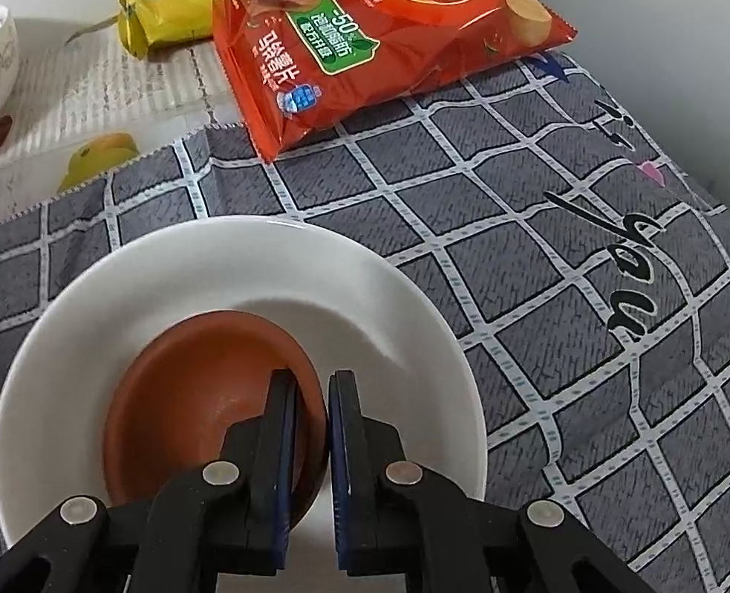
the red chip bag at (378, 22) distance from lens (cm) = 19
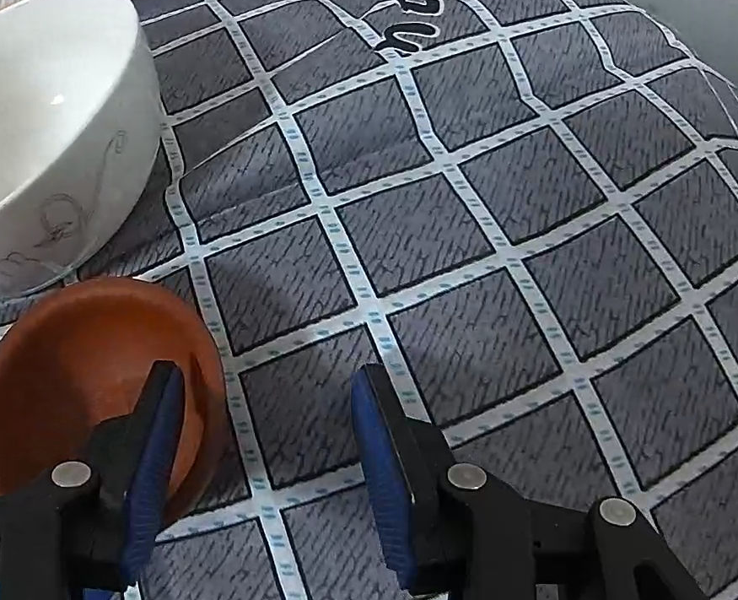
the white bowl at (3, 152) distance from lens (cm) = 16
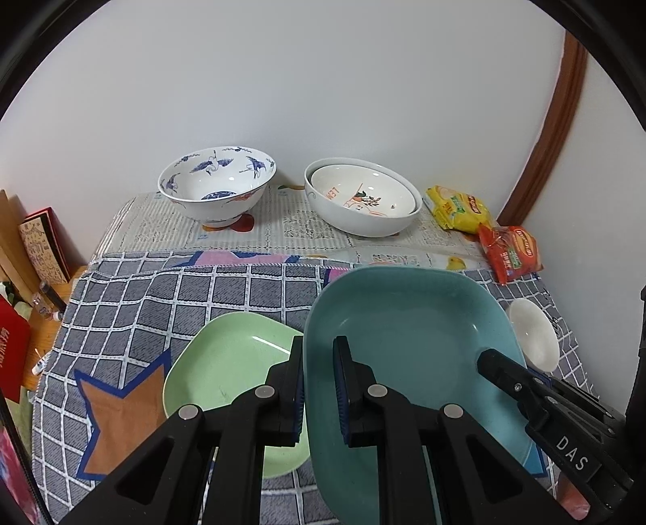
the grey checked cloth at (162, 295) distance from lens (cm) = 25
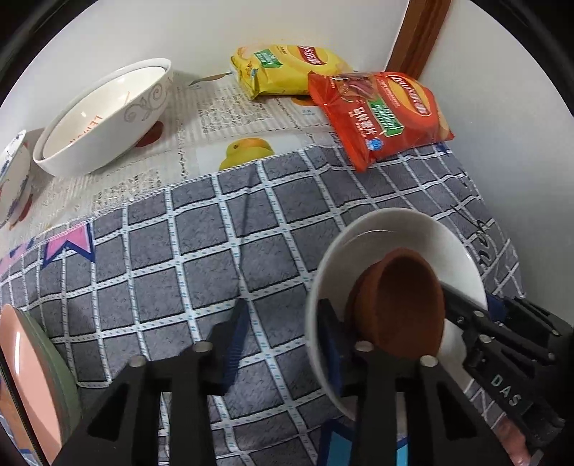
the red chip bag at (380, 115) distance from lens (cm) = 17
